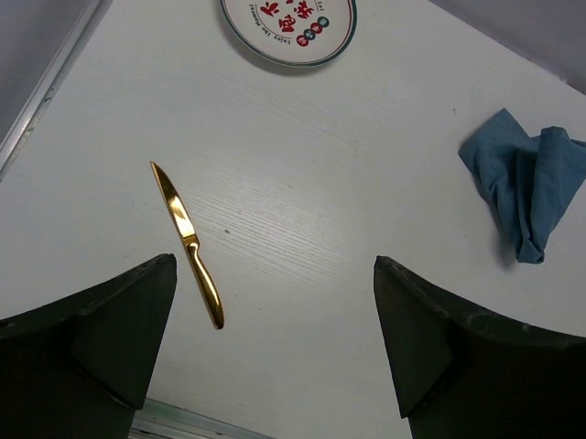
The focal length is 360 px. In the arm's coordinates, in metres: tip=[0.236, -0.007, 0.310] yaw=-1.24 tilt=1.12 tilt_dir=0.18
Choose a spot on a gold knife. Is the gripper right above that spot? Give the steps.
Gold knife: at (178, 210)
Going straight down, the gripper lands at: (210, 286)
Error right in the image ≈ -0.043 m
Error up in the image ≈ 0.091 m
Image right, in the arm's axes = (cos(yaw), sin(yaw)) = (cos(-1.24), sin(-1.24)) = (0.325, -0.946)
Image up, in the arm's axes = (-sin(yaw), cos(yaw)) = (0.946, 0.325)
Move = error right × image right + error up × image up = -0.043 × (0.325, -0.946) + 0.091 × (0.946, 0.325) = (0.072, 0.070) m
Target = tip + move = (0.236, -0.007) + (0.072, 0.070) = (0.308, 0.063) m
Length of the move = √(0.072² + 0.070²) = 0.100 m
Lined up (within 0.02 m)? 0.100 ≥ 0.02, so no
